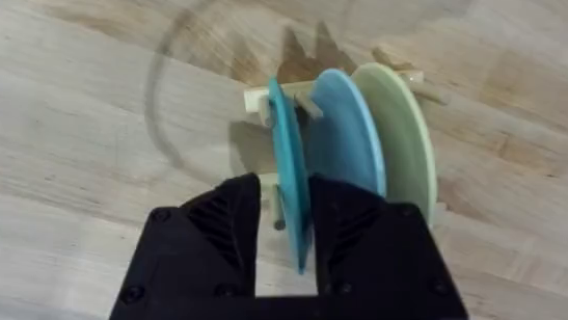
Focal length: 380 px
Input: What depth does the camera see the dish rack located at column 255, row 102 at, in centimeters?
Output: 25.7
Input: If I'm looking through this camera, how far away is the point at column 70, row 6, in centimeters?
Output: 24.4
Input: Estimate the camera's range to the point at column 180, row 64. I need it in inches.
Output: 10.3
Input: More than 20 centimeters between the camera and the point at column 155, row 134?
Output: Yes.
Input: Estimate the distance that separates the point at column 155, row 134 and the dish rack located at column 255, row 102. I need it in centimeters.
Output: 8.0
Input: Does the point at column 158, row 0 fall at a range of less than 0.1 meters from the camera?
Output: No.
